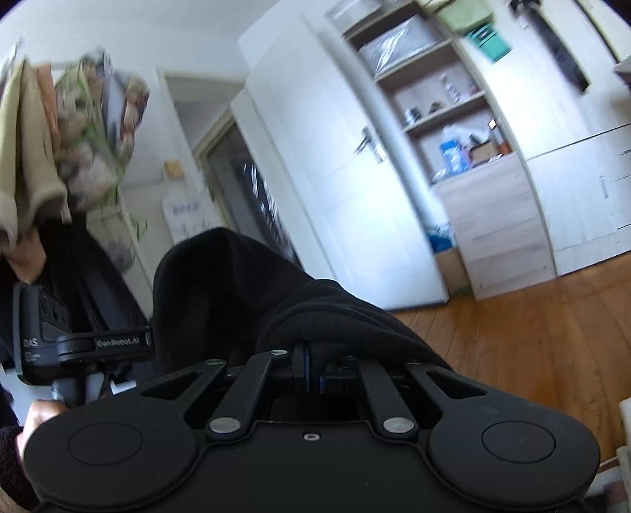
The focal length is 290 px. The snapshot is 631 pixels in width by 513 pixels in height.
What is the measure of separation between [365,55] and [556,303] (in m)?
1.519

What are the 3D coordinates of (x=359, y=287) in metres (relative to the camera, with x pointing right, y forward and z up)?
(0.324, 1.734, -0.060)

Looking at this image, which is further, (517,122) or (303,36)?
(303,36)

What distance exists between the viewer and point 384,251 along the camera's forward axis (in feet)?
5.074

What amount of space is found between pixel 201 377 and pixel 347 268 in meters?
1.698

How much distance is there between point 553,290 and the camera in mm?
959

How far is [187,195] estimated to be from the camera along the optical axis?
1290 millimetres

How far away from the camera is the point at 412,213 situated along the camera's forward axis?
1.370m

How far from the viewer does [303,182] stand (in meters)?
1.756

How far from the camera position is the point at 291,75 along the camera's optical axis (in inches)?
60.23

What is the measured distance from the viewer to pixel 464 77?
1.039m

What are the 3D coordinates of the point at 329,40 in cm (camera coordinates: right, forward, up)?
(14.0, 131.7, 140.2)

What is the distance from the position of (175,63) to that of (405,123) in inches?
62.60

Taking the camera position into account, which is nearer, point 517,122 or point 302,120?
point 517,122

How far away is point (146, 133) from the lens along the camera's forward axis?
1195mm

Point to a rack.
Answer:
(51, 150)

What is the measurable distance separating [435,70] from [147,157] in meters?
1.529

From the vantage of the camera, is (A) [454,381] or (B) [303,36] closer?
(A) [454,381]
